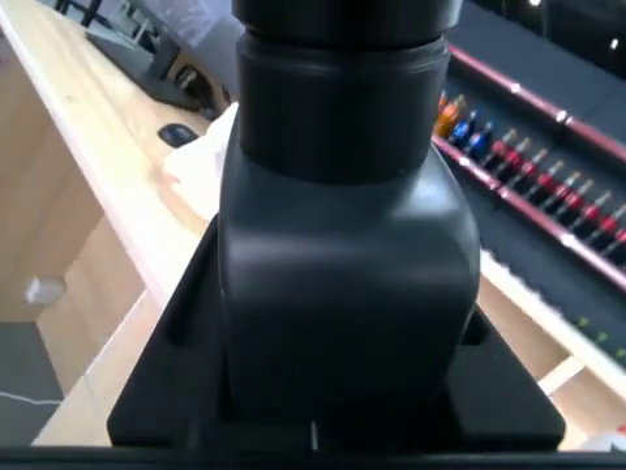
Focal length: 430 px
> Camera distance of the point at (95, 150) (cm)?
It's roughly 50.2 cm from the lens.
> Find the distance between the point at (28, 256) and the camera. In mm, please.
1192 mm, roughly.
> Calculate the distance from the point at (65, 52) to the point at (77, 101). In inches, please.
Just about 8.8 in.
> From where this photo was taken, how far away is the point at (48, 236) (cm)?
The depth is 119.3 cm.
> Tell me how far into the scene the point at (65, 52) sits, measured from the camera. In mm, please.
729 mm.
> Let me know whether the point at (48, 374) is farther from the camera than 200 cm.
No
